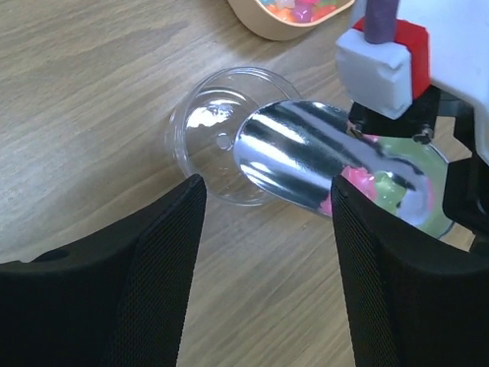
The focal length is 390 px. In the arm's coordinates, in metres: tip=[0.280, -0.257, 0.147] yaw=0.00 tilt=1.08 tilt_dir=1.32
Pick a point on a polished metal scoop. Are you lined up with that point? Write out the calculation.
Polished metal scoop: at (293, 146)
Where the gripper would land if lowered straight down: (194, 187)
Gap right in the picture ≈ 0.032 m
Gap up in the picture ≈ 0.021 m
Picture right, in the arm's axes = (cos(yaw), sin(yaw)) = (cos(0.00), sin(0.00)) = (1.000, 0.000)
Picture up, in the arm's axes = (-sin(yaw), cos(yaw)) = (0.000, 1.000)
Move = gap right × picture right + gap up × picture up = 0.032 × (1.000, 0.000) + 0.021 × (0.000, 1.000) = (0.032, 0.021) m
Target = tip + move = (0.280, -0.257) + (0.032, 0.021) = (0.312, -0.236) m
Distance to move = √(0.032² + 0.021²) = 0.038 m
Lined up (within 0.02 m)? 0.038 ≥ 0.02, so no
